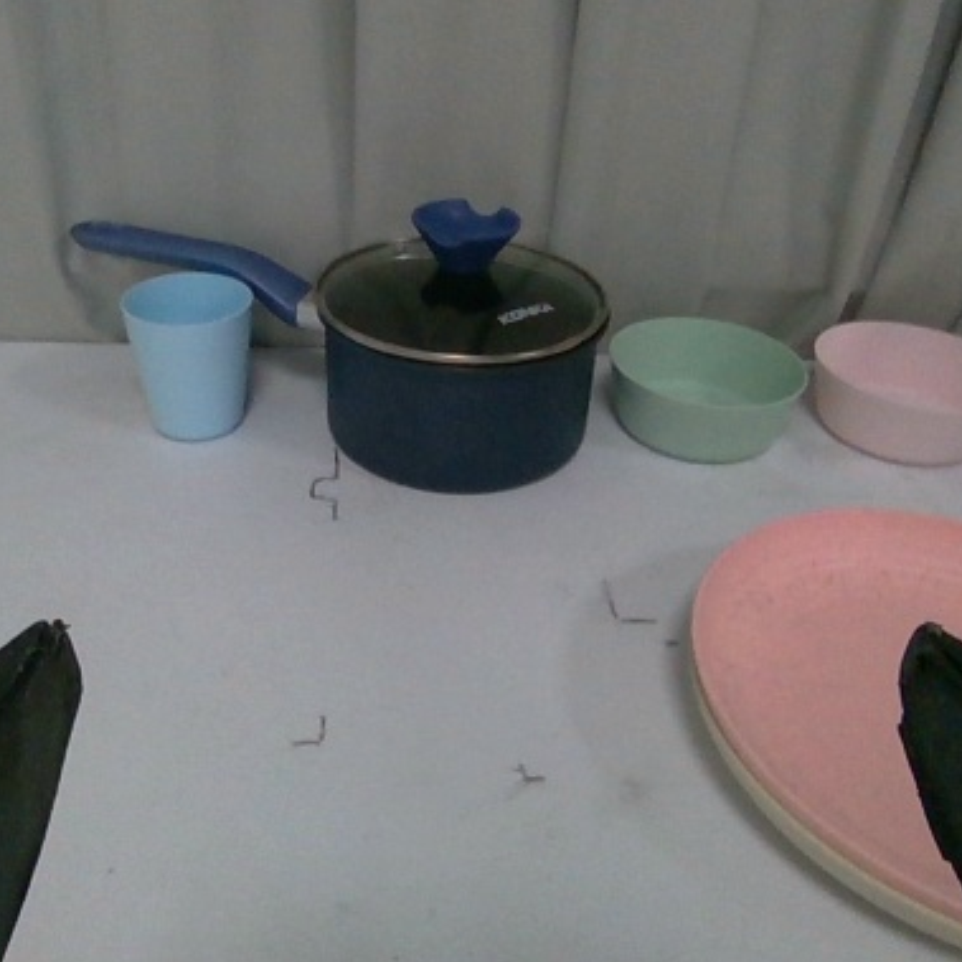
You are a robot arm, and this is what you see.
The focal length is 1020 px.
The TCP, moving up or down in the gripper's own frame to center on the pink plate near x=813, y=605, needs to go 10 inches down.
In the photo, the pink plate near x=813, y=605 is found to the right of the gripper.
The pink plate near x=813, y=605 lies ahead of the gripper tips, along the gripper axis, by 11 inches.
